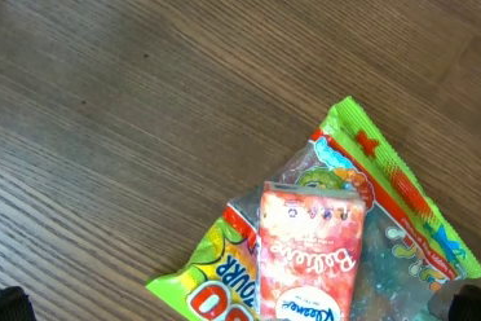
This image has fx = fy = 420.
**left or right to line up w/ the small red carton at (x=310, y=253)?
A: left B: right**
B

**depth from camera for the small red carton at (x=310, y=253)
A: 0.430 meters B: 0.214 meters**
B

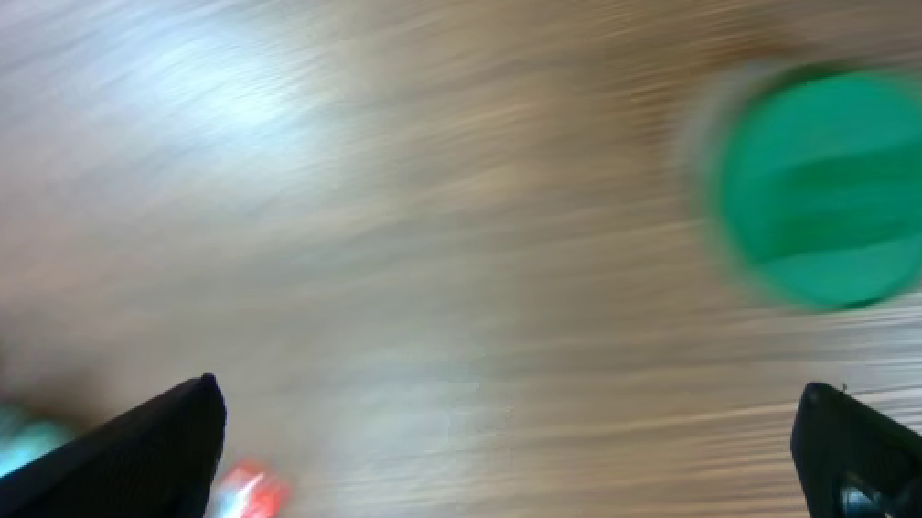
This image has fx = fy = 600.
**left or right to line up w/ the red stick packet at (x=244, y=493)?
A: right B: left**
B

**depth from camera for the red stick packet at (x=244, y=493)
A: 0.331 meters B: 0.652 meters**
A

